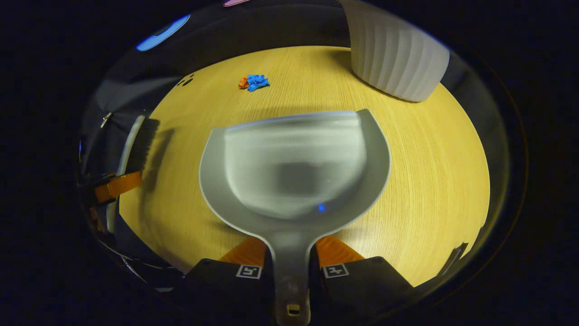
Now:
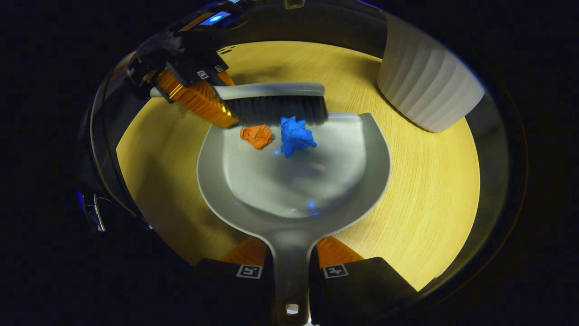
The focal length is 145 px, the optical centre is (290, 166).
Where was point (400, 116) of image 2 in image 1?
[389, 97]
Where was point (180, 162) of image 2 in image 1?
[191, 207]
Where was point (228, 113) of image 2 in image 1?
moved
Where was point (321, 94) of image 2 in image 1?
moved
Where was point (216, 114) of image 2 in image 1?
moved
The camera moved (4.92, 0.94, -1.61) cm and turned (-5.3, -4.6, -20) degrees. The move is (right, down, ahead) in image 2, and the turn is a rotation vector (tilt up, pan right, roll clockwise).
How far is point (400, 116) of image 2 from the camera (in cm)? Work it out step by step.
In image 1: (389, 97)
Lens distortion: too large to triangulate
Depth by eye ≈ 18.4 cm
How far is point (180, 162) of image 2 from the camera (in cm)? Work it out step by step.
In image 1: (191, 207)
Lens distortion: too large to triangulate
Depth by eye ≈ 19.8 cm
